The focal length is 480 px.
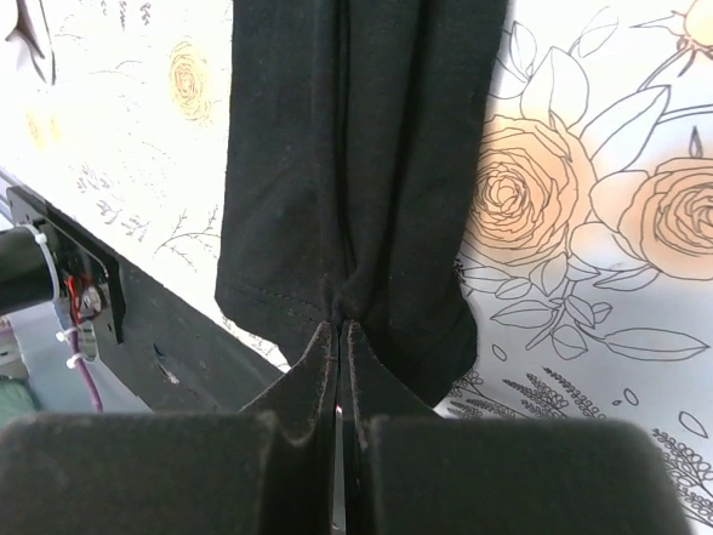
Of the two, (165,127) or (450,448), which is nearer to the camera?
(450,448)

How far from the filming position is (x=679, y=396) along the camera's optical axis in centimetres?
11.1

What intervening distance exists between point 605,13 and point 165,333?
0.27 m

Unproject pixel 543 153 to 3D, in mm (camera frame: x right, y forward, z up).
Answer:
(45, 115, 27)

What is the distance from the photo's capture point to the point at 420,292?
0.14 meters

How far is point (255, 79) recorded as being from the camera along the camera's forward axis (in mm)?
167

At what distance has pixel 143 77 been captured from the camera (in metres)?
0.22

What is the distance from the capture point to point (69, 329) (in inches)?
16.85

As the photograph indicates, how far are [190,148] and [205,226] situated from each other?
0.04 m

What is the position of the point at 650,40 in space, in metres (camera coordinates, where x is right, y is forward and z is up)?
(0.059, 0.096, 0.045)

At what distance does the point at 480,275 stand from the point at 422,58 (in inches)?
2.40

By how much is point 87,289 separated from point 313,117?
27.9cm

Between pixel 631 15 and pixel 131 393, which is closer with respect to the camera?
pixel 631 15

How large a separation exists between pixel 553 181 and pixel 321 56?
7.6cm

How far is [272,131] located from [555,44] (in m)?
0.10

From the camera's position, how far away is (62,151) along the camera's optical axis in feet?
1.04

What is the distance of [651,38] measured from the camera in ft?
0.31

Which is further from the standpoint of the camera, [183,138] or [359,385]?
[183,138]

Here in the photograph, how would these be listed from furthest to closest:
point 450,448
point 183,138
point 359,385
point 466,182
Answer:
point 183,138 > point 466,182 > point 359,385 > point 450,448

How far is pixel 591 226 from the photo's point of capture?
0.371 feet

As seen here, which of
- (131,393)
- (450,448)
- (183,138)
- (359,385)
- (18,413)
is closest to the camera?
(450,448)

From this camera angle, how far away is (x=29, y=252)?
13.74 inches

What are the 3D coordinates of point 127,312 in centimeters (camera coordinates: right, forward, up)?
(-15.9, 32.6, -3.1)
